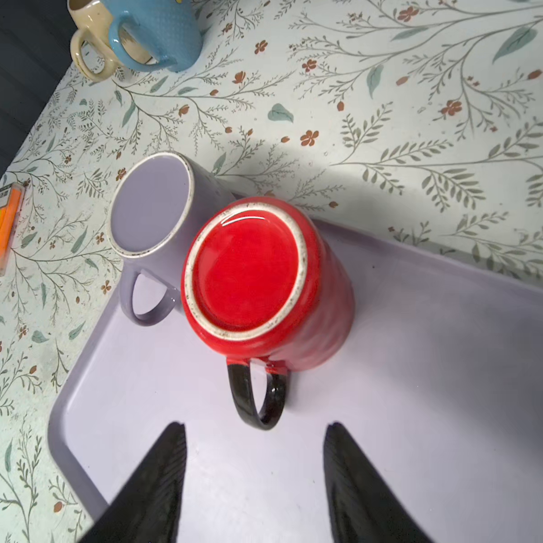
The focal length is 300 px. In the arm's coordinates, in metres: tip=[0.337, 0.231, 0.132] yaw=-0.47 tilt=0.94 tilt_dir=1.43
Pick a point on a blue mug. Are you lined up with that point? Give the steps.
Blue mug: pixel (160, 23)
Going straight down, the gripper lands at: (327, 420)
Offset right in the image ~ -0.128 m
Offset up in the image ~ 0.359 m
Image right, in the arm's axes = (cos(yaw), sin(yaw)) = (cos(-0.47), sin(-0.47)) = (0.892, -0.453)
Image up, in the arm's axes = (-sin(yaw), cos(yaw)) = (0.453, 0.892)
Move = offset right * image right + offset up * image up = -0.128 * (0.892, -0.453) + 0.359 * (0.453, 0.892) = (0.048, 0.378) m
Goal = tip + move = (0.337, 0.231) + (0.048, 0.378) = (0.385, 0.609) m
Length of the move = sqrt(0.048**2 + 0.378**2) = 0.381 m
Lined up (within 0.02 m)? 0.381 >= 0.02, so no
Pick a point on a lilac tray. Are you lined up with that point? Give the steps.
Lilac tray: pixel (520, 406)
Going straight down, the gripper lands at: (327, 420)
Offset right in the image ~ 0.102 m
Offset up in the image ~ 0.007 m
Image right, in the arm's axes = (cos(yaw), sin(yaw)) = (cos(-0.47), sin(-0.47)) = (0.892, -0.453)
Image up, in the arm's axes = (-sin(yaw), cos(yaw)) = (0.453, 0.892)
Move = offset right * image right + offset up * image up = 0.102 * (0.892, -0.453) + 0.007 * (0.453, 0.892) = (0.094, -0.040) m
Goal = tip + move = (0.337, 0.231) + (0.094, -0.040) = (0.431, 0.191) m
Length of the move = sqrt(0.094**2 + (-0.040)**2) = 0.102 m
Lined up (within 0.02 m)? 0.102 >= 0.02, so no
